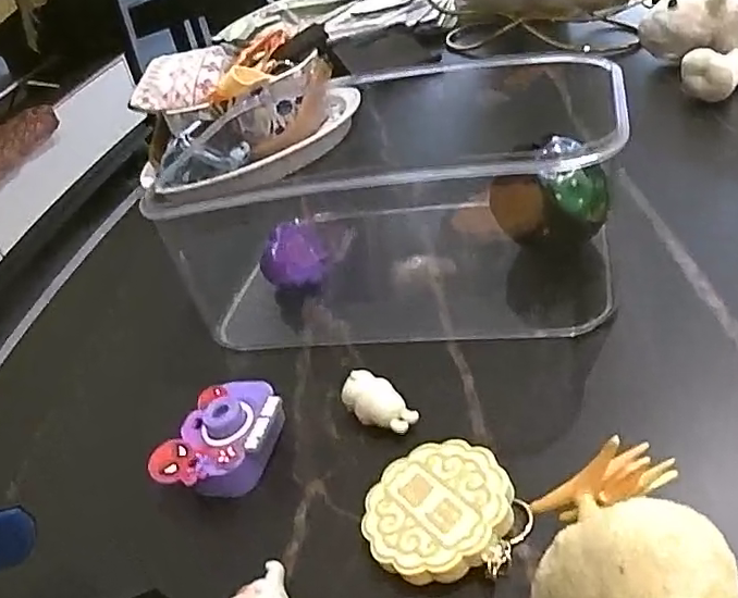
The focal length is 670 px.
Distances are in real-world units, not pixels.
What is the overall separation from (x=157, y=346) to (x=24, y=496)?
0.121 m

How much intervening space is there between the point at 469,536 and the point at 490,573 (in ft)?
0.048

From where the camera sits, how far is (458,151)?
41.1cm

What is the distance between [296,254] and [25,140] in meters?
1.387

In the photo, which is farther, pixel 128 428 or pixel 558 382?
pixel 128 428

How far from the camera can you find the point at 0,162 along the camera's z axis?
4.347 ft

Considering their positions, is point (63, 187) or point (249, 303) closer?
point (249, 303)

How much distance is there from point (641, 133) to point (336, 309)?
11.38 inches

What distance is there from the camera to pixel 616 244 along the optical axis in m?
0.357

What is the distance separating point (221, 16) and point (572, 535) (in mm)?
2368

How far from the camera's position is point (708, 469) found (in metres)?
0.224

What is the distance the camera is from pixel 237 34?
684 millimetres

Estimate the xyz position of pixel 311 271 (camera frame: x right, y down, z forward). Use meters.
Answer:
(-0.027, -0.014, 0.317)

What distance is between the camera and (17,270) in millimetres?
1421

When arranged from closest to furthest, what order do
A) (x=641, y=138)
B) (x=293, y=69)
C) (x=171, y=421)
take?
1. (x=171, y=421)
2. (x=641, y=138)
3. (x=293, y=69)

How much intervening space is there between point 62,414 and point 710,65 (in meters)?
0.526

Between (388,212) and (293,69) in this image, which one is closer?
(388,212)

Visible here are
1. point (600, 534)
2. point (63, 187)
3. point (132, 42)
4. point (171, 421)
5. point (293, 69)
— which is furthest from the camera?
point (132, 42)

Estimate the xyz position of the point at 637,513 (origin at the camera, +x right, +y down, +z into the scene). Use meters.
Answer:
(0.072, 0.057, 0.162)

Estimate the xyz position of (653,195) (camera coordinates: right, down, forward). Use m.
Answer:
(0.173, -0.071, 0.391)

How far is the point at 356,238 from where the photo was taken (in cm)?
29.7

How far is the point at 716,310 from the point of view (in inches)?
11.56

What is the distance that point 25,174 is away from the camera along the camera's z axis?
4.644 feet
